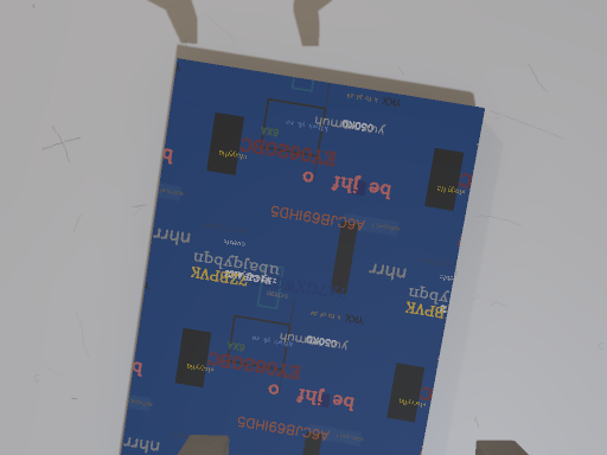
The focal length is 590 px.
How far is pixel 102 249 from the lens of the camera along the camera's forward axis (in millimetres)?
319

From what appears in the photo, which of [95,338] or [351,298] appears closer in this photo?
[351,298]

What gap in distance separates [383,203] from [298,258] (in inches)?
2.03

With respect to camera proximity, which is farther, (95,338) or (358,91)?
(95,338)

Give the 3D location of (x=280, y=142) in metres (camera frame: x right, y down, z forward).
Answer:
(-0.012, -0.042, 0.297)

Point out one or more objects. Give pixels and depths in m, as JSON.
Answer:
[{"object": "book", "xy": [299, 266], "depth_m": 0.302}]

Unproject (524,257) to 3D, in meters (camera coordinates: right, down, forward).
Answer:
(0.118, 0.016, 0.316)

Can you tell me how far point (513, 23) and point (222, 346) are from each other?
0.225 meters

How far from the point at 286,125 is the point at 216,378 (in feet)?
0.443

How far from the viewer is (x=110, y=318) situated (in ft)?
1.057

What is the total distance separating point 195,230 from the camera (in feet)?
0.988

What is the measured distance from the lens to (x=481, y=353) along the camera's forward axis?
0.320 metres

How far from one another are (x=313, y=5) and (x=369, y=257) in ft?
0.439

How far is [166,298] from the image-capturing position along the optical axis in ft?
0.998

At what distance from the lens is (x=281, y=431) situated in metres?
0.309

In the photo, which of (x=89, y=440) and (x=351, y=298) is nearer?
(x=351, y=298)

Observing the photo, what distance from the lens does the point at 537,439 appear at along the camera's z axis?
1.061 feet

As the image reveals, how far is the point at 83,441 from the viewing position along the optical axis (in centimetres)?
32.8
